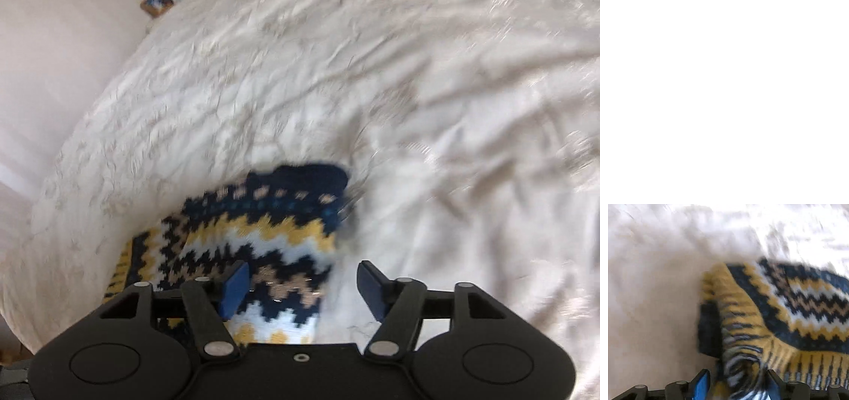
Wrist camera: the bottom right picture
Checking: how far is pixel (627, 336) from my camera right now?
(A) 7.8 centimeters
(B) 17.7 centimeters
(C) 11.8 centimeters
B
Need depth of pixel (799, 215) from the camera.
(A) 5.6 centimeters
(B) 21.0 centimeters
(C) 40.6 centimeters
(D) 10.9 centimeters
C
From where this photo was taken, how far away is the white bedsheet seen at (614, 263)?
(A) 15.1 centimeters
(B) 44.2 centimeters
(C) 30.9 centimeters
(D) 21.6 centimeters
D
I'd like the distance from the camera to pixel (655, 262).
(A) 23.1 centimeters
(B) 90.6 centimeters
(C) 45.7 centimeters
A
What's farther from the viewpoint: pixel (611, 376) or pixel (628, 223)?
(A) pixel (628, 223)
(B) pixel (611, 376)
A
